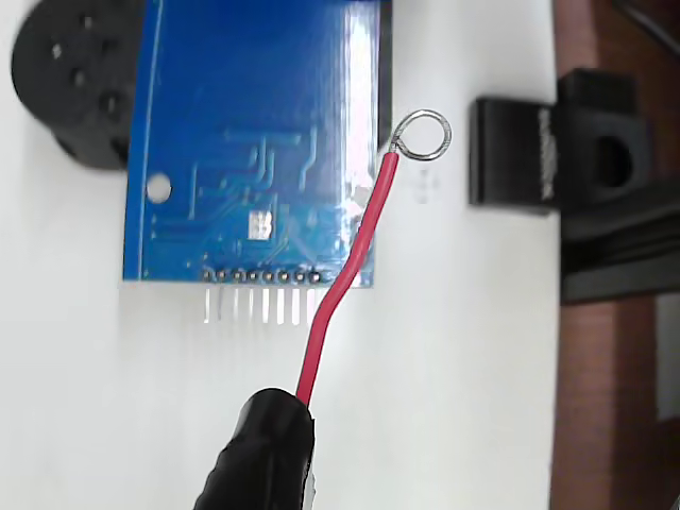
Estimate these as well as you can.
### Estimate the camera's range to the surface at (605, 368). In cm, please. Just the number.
73.1

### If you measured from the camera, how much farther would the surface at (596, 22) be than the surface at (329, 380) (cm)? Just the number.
45.3

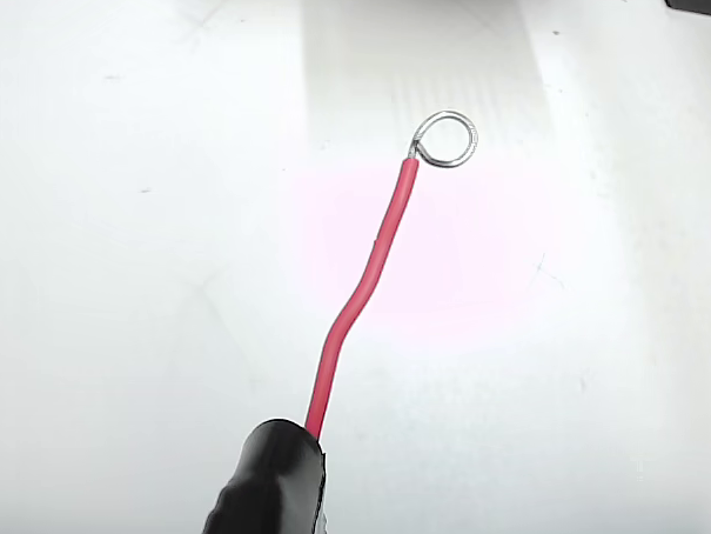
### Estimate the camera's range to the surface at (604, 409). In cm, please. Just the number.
23.9

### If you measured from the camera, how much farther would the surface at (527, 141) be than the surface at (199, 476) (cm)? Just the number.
5.7

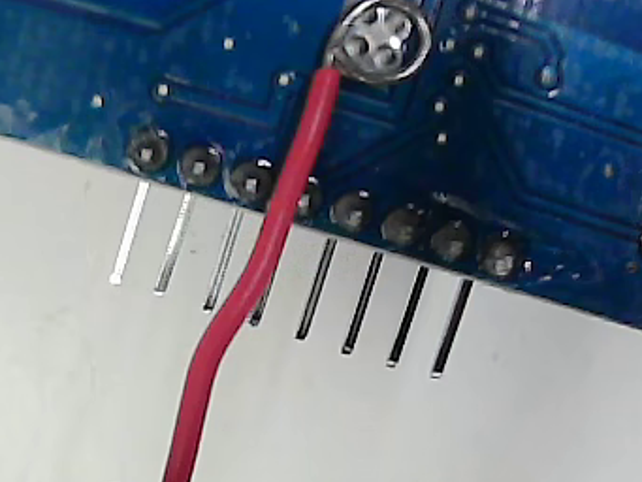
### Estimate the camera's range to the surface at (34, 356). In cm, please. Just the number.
21.4

